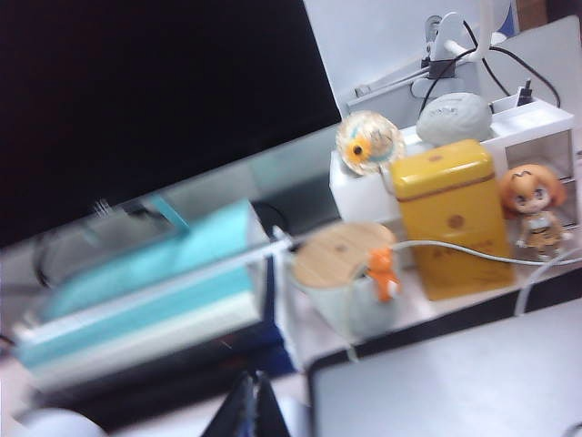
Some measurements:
Work out whether the surface at column 161, row 410 or the surface at column 326, row 387 is the more distant one.
[1] the surface at column 161, row 410
[2] the surface at column 326, row 387
[1] the surface at column 161, row 410

nearer the camera? the surface at column 296, row 153 or the surface at column 343, row 391
[1] the surface at column 296, row 153
[2] the surface at column 343, row 391
[2] the surface at column 343, row 391

Need depth of the lidded mug at column 350, row 278 from the camera.
[1] 2.6 inches
[2] 4.6 inches
[3] 8.0 inches
[4] 14.1 inches
[4] 14.1 inches

How far from the camera would you say the surface at column 46, row 391 is?
[1] 23.9 inches
[2] 8.4 inches
[3] 16.8 inches
[4] 11.9 inches
[3] 16.8 inches

Check whether the surface at column 64, row 37 lies at a greater depth than the surface at column 540, row 370.
[1] Yes
[2] No
[1] Yes

